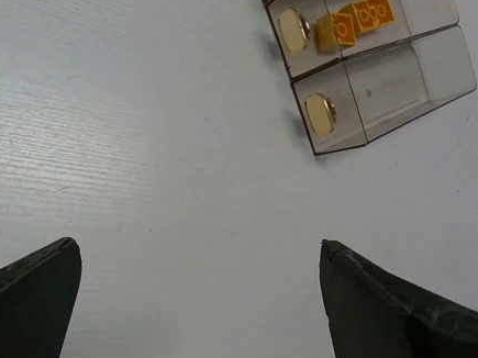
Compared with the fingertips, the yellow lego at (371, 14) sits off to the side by 177mm right.
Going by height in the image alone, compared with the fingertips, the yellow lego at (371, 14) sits higher.
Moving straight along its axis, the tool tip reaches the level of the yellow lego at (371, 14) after 377mm.
